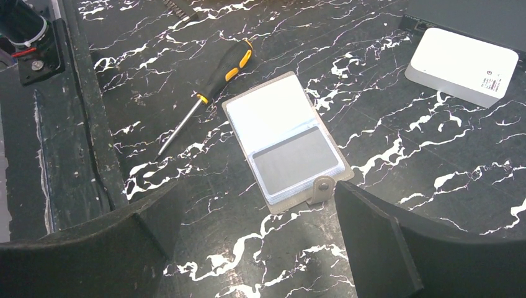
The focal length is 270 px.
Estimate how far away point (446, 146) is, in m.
0.303
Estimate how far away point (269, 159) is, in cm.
31.1
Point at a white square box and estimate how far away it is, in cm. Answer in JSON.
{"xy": [462, 66], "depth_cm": 31.3}
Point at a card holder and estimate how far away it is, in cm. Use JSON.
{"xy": [282, 139], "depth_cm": 32.0}
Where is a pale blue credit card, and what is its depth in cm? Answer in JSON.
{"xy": [270, 115], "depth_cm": 32.7}
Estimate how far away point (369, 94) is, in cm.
33.9
